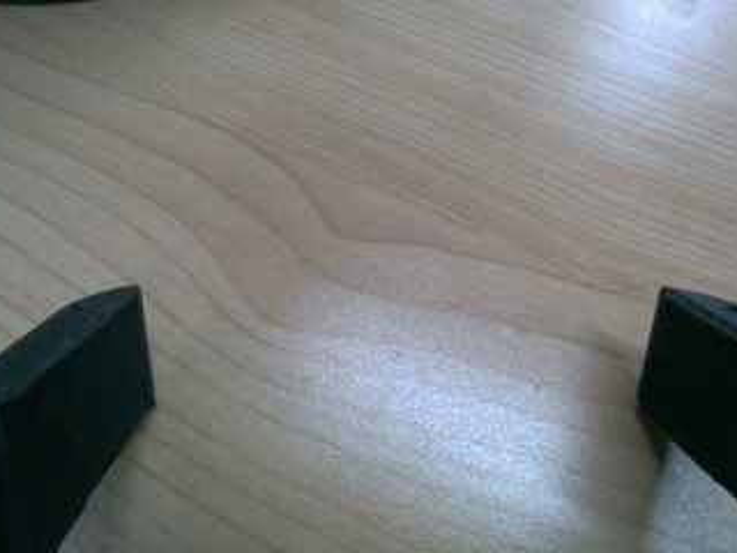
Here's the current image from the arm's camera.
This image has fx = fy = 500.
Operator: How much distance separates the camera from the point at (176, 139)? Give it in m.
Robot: 0.141 metres
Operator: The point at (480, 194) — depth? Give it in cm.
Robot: 13.6 centimetres
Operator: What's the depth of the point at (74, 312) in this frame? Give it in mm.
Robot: 73 millimetres
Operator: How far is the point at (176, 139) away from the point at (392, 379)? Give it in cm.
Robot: 9.1 centimetres
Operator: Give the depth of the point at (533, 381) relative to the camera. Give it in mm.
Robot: 116 millimetres
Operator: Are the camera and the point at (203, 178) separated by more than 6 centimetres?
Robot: Yes
